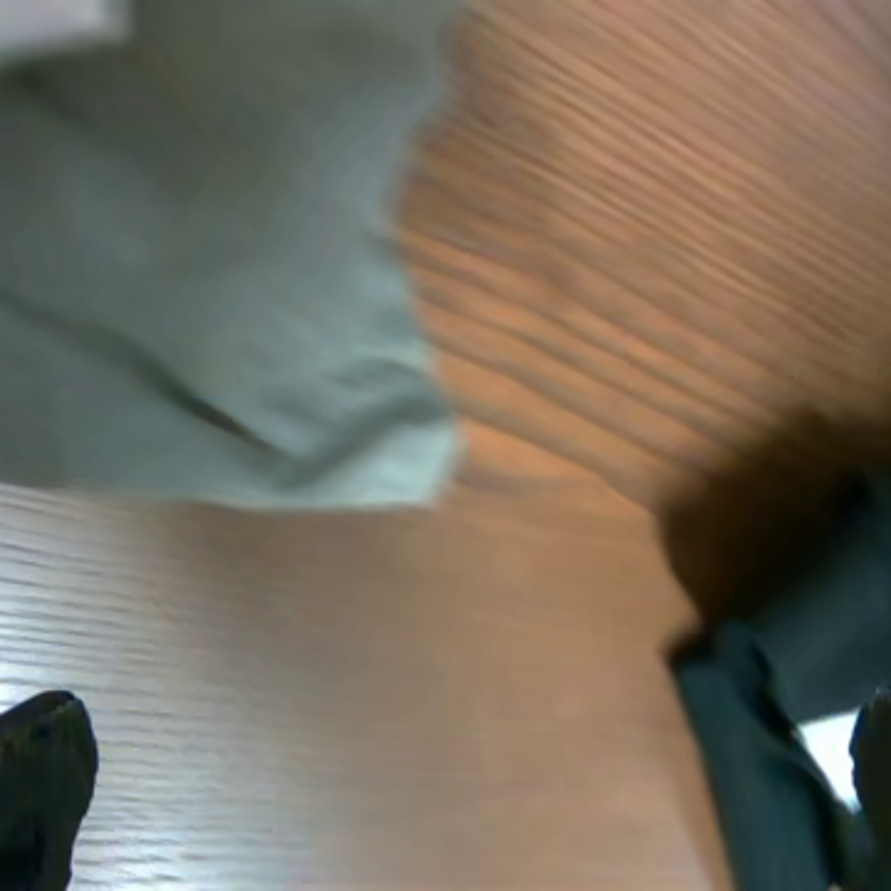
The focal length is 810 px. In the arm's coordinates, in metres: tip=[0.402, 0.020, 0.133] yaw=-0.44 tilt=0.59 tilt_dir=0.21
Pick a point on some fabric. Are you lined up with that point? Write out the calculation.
Fabric: pixel (43, 275)
Where the gripper would land: (227, 513)
Gap right in the image: about -0.043 m
Gap up in the image: about 0.056 m
Image right, in the arm's axes = (cos(yaw), sin(yaw)) = (cos(-0.44), sin(-0.44)) = (0.905, -0.426)
Image up, in the arm's axes = (-sin(yaw), cos(yaw)) = (0.426, 0.905)
Move = gap right * image right + gap up * image up = -0.043 * (0.905, -0.426) + 0.056 * (0.426, 0.905) = (-0.015, 0.069) m
Goal = tip + move = (0.402, 0.020) + (-0.015, 0.069) = (0.387, 0.089) m
Distance to move = sqrt((-0.015)^2 + 0.069^2) = 0.071 m
Lined up (within 0.02 m)? 0.071 >= 0.02, so no
